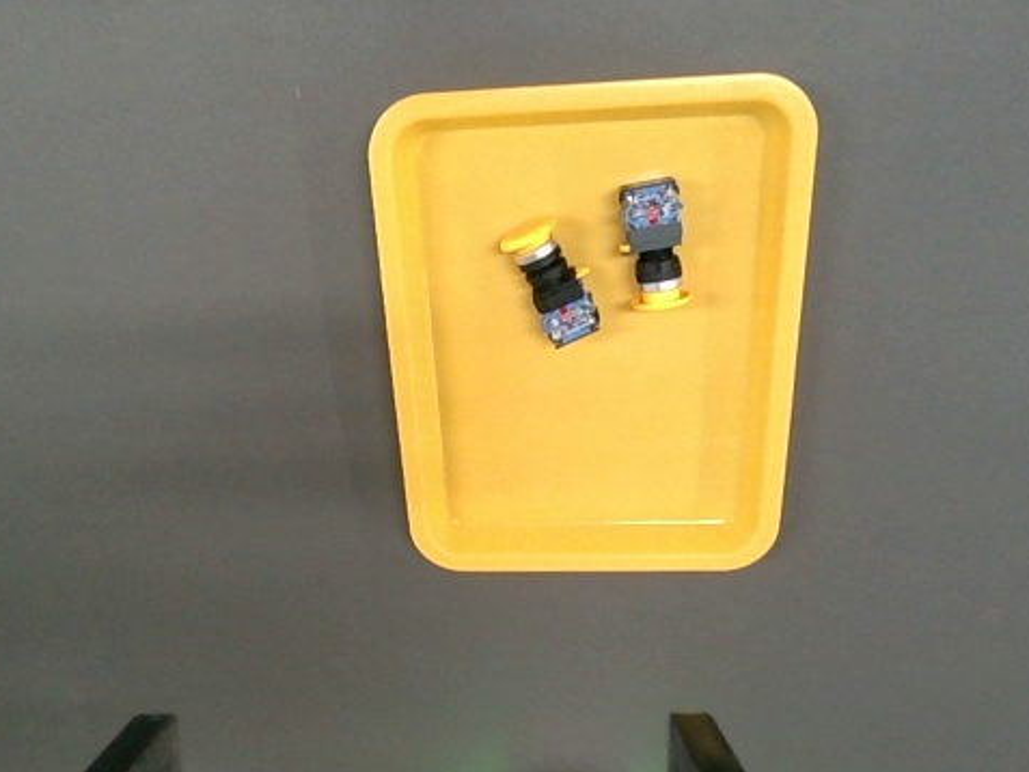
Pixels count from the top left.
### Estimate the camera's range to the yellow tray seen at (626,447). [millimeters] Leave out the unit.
607

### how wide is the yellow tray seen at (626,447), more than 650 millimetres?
No

